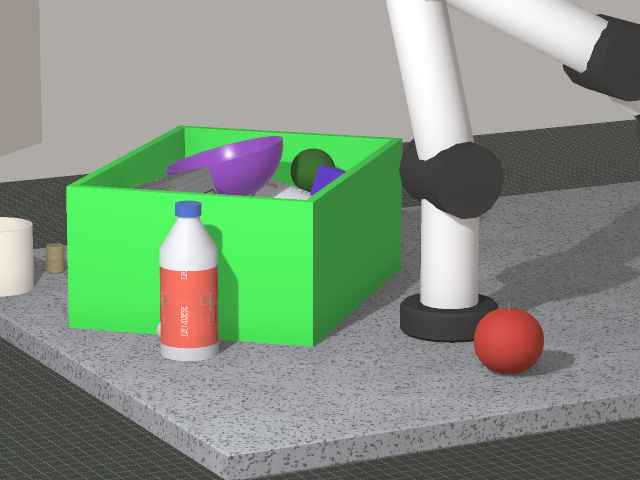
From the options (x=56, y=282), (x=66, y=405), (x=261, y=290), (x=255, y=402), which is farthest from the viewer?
(x=66, y=405)

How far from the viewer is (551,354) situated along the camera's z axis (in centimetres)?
313.8

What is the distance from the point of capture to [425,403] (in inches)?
115.98

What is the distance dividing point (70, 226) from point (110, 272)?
0.234 ft

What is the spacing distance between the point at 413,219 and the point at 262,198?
27.53 inches

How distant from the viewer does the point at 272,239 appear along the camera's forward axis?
315.3 centimetres

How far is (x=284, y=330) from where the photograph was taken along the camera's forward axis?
3.173m

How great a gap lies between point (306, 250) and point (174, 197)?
167mm

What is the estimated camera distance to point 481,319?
10.031ft

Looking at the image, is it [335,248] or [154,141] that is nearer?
[335,248]

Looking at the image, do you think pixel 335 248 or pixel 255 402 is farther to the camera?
pixel 335 248

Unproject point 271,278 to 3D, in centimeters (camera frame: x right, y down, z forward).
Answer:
(-5.6, 4.4, 316.4)

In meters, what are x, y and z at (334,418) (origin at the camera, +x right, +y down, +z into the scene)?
(0.015, 0.187, 2.891)

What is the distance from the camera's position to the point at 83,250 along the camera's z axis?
3223 millimetres

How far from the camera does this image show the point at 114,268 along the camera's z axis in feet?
10.555

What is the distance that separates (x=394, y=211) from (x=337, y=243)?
26.2cm

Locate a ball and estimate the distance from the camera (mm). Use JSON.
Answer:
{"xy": [308, 167], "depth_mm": 3431}

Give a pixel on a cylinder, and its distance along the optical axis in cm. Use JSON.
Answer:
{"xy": [55, 258], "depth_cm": 350.3}

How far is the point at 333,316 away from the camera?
3245 mm
